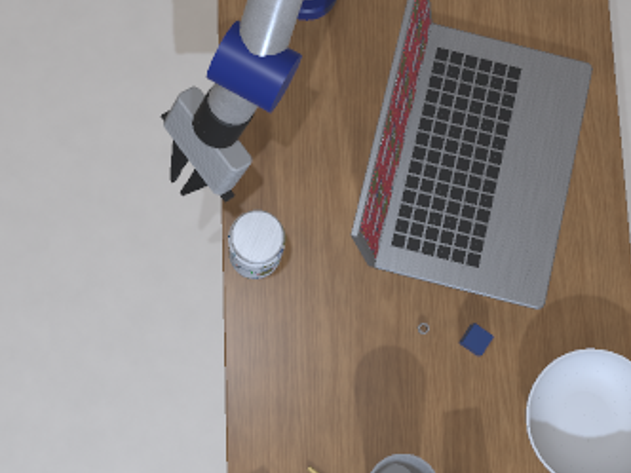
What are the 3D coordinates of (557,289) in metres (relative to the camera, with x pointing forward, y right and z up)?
(1.412, 0.301, -0.065)

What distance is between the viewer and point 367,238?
4.167ft

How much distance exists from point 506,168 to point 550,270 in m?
0.138

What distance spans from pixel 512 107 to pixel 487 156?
72 millimetres

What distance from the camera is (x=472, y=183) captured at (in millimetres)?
1410

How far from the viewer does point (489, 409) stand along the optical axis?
4.548 feet

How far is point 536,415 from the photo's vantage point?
4.510 ft

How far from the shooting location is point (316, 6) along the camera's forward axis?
1405 millimetres

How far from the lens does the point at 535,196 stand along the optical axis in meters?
1.414

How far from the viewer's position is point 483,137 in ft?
4.657

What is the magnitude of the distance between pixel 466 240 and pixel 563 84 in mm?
240

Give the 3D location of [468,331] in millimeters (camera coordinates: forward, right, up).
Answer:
(1377, 185, -114)

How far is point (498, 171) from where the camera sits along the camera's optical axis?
55.69 inches

